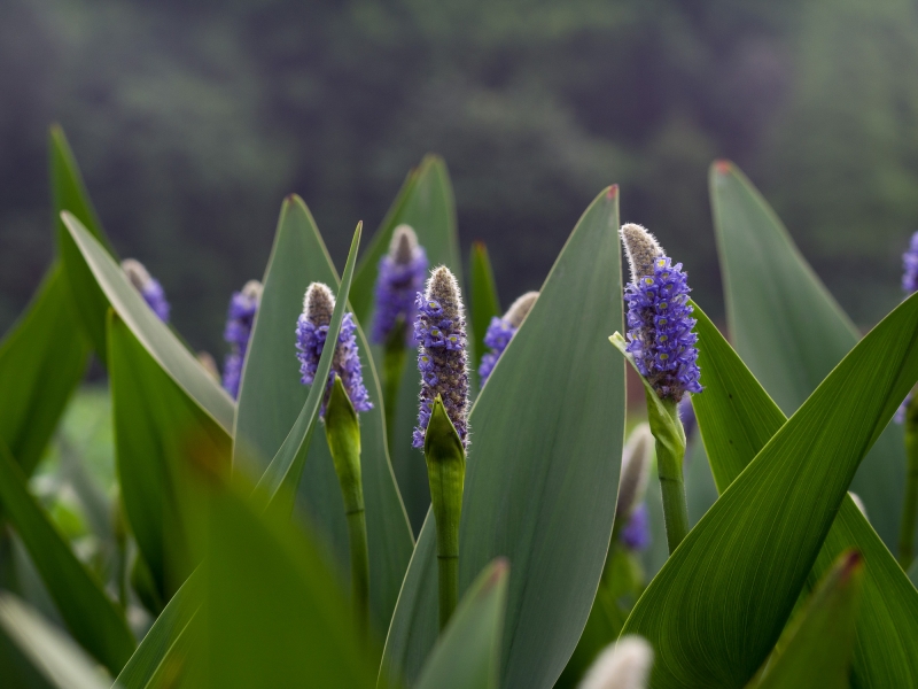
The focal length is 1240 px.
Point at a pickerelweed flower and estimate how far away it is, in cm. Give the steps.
Position in the image: (442, 353)
Endpoints: (440, 268), (465, 444)
Apparent size = sqrt((465 - 440)**2 + (444 - 268)**2) = 178 px
Actual size ~ 7.3 cm
Depth = focal length * actual size / apparent size = 1240 * 7.3 / 178 = 50.9 cm
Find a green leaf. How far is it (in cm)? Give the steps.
Position in the image: (289, 396)
Endpoints: (286, 200), (382, 631)
Apparent size = sqrt((382 - 286)**2 + (631 - 200)**2) = 442 px
Actual size ~ 22.8 cm
Depth = focal length * actual size / apparent size = 1240 * 22.8 / 442 = 64.0 cm
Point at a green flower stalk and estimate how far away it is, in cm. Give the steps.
Position in the image: (662, 362)
Endpoints: (644, 229), (681, 541)
Apparent size = sqrt((681 - 644)**2 + (541 - 229)**2) = 314 px
Actual size ~ 12.8 cm
Depth = focal length * actual size / apparent size = 1240 * 12.8 / 314 = 50.5 cm
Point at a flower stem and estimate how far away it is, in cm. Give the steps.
Position in the image: (350, 493)
Endpoints: (336, 376), (366, 633)
Apparent size = sqrt((366 - 336)**2 + (633 - 376)**2) = 259 px
Actual size ~ 11.0 cm
Depth = focal length * actual size / apparent size = 1240 * 11.0 / 259 = 52.7 cm
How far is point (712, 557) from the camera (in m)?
0.49
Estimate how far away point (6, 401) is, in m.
0.82
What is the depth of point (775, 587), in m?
0.50
